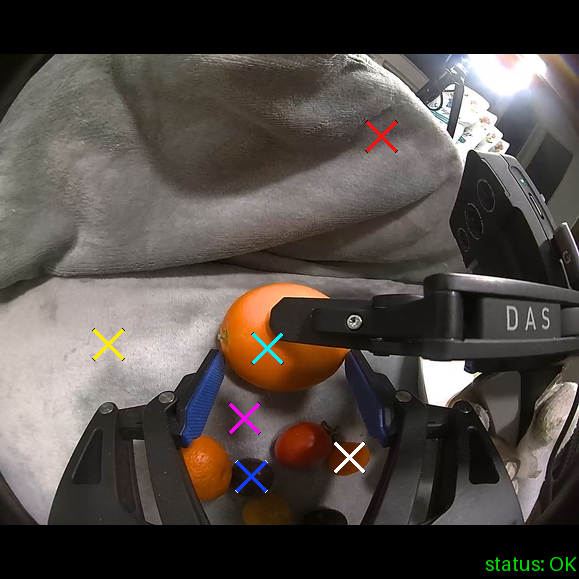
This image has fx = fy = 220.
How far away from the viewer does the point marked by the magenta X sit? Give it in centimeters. About 11.8cm.
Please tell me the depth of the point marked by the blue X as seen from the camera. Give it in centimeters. That's 8.7cm.
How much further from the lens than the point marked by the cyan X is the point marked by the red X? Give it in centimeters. Around 2.1cm deeper.
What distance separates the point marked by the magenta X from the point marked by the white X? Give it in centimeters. They're about 7.2cm apart.
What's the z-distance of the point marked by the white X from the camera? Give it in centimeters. Close to 10.9cm.
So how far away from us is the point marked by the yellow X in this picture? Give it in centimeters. About 10.4cm from the camera.
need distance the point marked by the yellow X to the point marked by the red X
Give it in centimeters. About 23.4cm.
